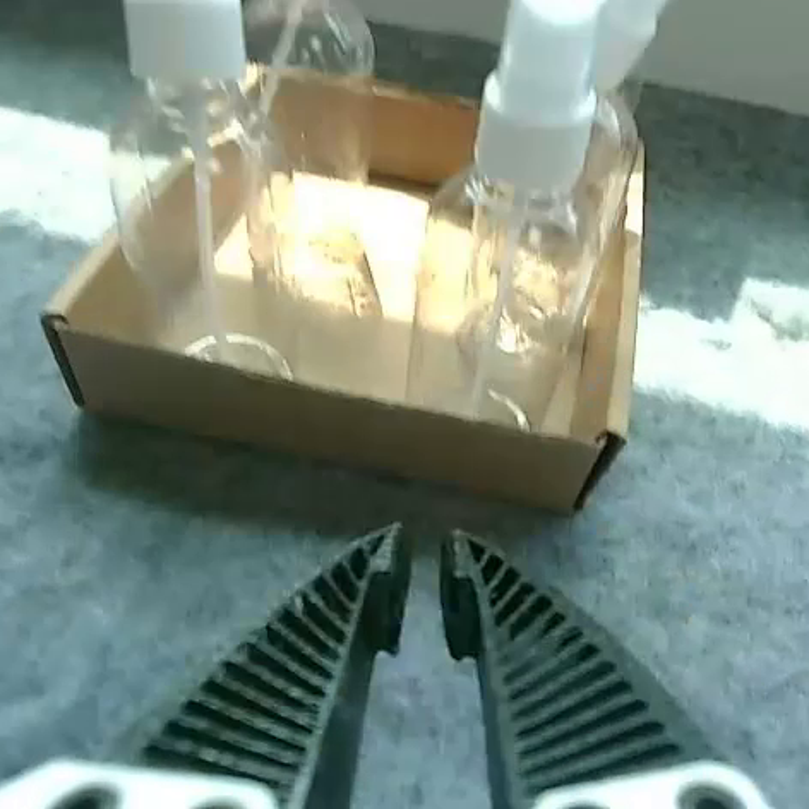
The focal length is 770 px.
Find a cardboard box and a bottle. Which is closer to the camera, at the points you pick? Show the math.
Cardboard box: pixel (122, 367), depth ~ 20.6 cm
Bottle: pixel (506, 252), depth ~ 17.3 cm
Compare the depths: 17.3 < 20.6
Answer: bottle
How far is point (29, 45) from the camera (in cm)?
35.7
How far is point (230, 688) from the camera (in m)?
0.082
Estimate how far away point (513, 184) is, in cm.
15.9
